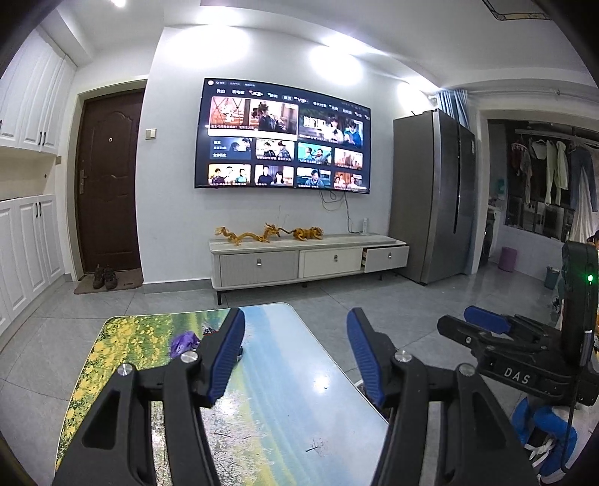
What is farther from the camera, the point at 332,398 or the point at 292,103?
the point at 292,103

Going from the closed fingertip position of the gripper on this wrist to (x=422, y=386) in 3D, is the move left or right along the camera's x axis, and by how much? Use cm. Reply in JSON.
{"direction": "right", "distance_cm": 4.3}

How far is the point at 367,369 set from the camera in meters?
0.084

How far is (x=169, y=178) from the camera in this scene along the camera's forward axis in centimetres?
146.4

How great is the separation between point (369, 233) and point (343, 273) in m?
0.625

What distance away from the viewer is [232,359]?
9.4cm

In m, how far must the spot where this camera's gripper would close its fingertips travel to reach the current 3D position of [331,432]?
0.300

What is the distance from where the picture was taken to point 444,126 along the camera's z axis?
5.301ft

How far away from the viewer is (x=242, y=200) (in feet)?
5.655

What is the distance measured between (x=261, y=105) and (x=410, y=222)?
1750 mm

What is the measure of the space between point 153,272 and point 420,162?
260.3 cm

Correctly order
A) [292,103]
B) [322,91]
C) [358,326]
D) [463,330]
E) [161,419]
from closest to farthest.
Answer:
[358,326], [463,330], [161,419], [292,103], [322,91]

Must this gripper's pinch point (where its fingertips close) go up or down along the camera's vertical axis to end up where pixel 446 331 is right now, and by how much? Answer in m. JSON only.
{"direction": "down", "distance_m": 0.033}

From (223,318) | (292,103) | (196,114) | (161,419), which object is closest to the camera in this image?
(161,419)

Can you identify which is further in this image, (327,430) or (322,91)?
(322,91)

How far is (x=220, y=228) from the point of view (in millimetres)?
1563

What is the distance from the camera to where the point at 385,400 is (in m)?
0.064

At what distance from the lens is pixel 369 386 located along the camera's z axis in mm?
76

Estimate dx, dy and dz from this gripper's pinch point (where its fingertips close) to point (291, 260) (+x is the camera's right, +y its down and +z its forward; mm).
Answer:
(-36, 28, 1572)

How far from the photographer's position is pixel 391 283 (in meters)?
2.074

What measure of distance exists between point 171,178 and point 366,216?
1.821 m

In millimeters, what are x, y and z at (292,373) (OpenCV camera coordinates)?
(-7, 246, 420)

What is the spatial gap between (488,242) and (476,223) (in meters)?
0.931

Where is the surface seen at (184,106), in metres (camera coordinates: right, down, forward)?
(-0.853, -1.111, 1.347)

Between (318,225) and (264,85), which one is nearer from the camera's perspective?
(264,85)

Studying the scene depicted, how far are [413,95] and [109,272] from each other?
396.7 cm

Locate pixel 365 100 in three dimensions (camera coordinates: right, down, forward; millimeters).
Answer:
(717, -1571, 1926)
